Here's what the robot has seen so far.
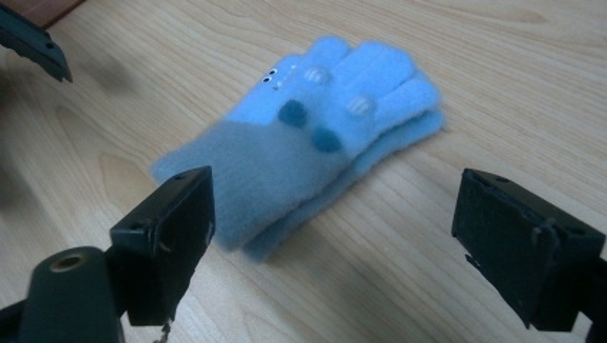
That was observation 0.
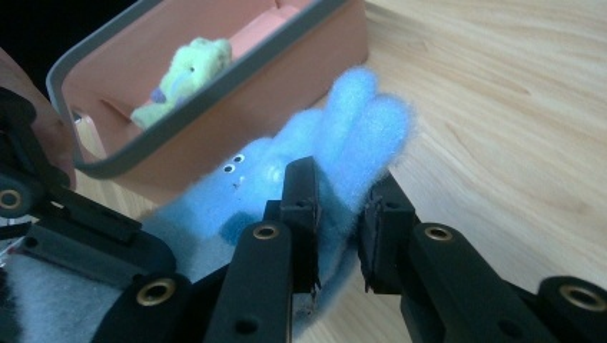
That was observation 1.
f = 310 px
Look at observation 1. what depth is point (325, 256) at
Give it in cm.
about 8.7 cm
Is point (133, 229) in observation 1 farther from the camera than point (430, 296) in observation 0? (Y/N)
N
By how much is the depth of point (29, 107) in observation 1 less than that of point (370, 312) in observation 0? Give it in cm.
4.3 cm
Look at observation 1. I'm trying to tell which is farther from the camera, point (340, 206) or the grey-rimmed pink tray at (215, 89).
the grey-rimmed pink tray at (215, 89)
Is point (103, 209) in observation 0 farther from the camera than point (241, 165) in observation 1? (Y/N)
Y
